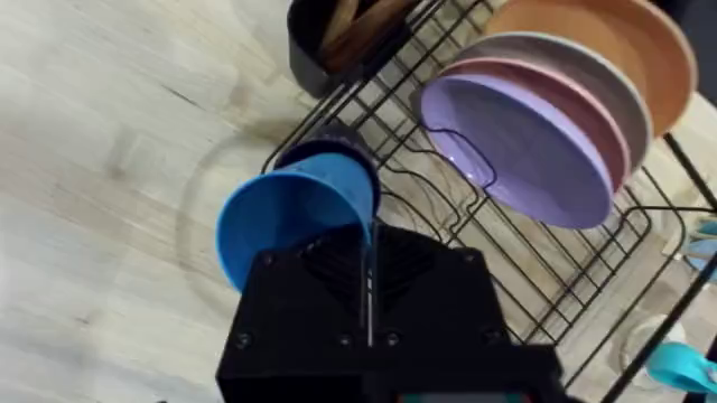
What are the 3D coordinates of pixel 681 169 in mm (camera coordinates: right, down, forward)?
(442, -36, 568)

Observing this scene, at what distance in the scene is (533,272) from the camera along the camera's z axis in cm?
50.6

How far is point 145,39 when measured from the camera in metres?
0.357

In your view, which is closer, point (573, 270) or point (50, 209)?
point (50, 209)

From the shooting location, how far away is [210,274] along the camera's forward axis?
388 mm

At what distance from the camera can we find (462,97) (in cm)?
37.7

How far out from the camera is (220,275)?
1.281 ft

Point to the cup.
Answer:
[294,215]

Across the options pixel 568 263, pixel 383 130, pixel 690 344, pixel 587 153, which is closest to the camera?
pixel 587 153

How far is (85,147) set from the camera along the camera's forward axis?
1.147ft

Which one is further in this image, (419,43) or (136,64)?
(419,43)

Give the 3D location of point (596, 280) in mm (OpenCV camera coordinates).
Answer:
(307, 112, 539)

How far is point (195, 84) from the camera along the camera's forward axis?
0.372m

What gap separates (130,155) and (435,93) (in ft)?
0.918

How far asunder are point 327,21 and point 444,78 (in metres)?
0.107

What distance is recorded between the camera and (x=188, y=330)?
0.387 m

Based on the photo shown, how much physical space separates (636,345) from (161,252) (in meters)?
0.600

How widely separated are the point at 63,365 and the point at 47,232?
0.119 m
